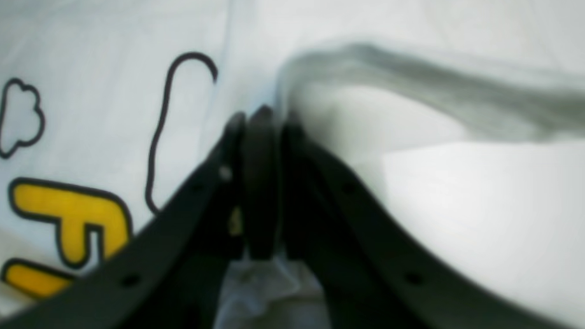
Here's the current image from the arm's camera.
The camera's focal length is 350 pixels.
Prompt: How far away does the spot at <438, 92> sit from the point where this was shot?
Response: 0.117 metres

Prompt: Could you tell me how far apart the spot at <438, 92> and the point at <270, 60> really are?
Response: 0.060 metres

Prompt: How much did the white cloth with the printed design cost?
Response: I can't tell the cloth's price from a photo.

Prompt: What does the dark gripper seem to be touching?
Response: White printed fabric.

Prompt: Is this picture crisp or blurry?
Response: Mostly blurry and soft.

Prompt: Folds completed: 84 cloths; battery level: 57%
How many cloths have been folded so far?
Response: So far, 84 cloths have been folded.

